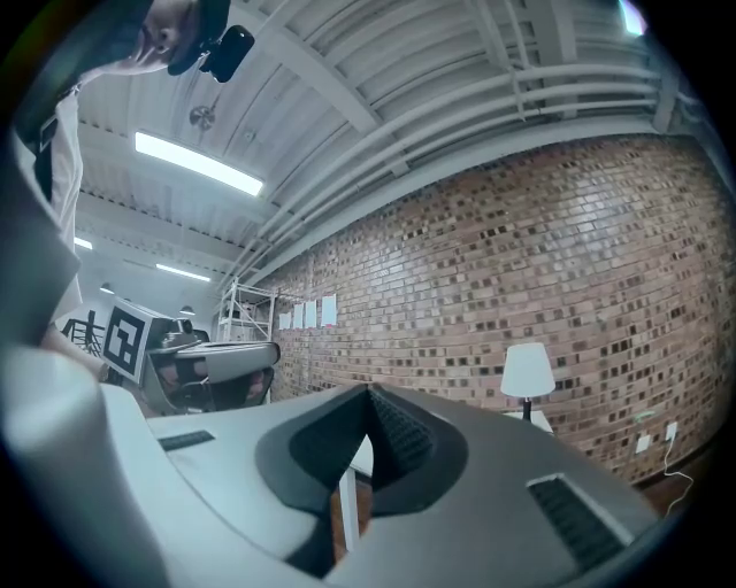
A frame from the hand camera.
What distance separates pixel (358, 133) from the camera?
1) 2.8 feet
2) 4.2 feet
2) 4.2 feet
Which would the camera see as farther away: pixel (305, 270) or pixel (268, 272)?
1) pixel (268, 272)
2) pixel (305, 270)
1) pixel (268, 272)
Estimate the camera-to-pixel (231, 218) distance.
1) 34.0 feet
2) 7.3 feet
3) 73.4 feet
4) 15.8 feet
2) 7.3 feet
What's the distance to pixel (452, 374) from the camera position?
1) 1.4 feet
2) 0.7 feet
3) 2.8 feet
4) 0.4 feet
3) 2.8 feet
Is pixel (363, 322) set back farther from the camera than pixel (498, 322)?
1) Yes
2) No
1) Yes
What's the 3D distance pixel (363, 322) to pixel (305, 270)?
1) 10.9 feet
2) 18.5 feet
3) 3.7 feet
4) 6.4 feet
3) 3.7 feet
